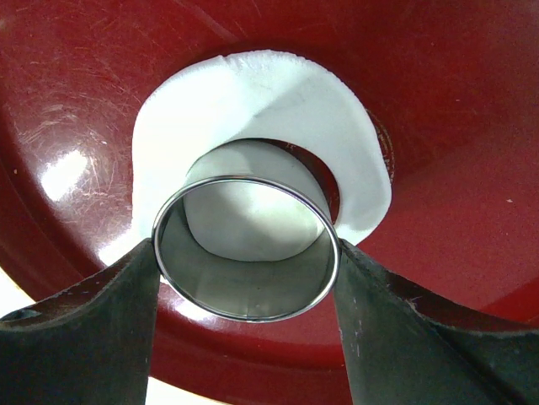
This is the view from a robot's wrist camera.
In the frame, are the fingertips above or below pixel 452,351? above
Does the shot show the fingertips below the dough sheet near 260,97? yes
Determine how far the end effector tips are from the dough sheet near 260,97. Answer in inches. 2.3 inches
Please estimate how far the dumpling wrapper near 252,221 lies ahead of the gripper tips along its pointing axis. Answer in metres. 0.012 metres
